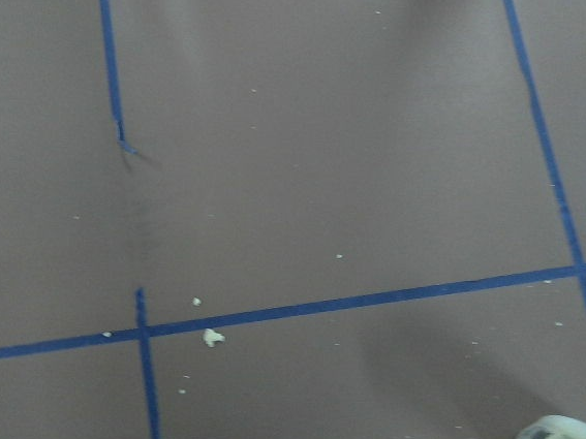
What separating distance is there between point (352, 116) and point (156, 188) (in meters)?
0.20

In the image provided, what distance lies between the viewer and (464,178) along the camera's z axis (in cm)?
44.8

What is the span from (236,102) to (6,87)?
0.733 ft

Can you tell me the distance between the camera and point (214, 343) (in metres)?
0.42

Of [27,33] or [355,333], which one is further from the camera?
[27,33]

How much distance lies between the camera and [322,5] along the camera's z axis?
1.566 ft

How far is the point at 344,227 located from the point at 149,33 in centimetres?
26.9

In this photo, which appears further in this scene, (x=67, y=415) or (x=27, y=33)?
(x=27, y=33)

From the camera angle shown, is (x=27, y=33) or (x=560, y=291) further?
(x=27, y=33)

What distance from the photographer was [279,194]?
1.466ft

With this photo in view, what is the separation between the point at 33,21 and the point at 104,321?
0.999 ft

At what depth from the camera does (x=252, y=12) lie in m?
0.48

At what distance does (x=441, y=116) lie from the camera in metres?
0.46

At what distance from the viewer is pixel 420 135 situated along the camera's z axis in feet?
1.49

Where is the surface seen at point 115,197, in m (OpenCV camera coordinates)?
(-0.166, -0.020, 0.447)

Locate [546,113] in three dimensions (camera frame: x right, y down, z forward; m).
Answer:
(0.240, -0.101, 0.458)

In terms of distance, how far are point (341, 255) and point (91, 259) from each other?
0.751ft

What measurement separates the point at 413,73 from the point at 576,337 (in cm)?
28.3

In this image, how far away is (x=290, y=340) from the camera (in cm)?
42.5

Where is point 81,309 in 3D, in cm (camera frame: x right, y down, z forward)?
(-19.1, 8.1, 43.0)

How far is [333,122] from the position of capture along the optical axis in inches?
18.03
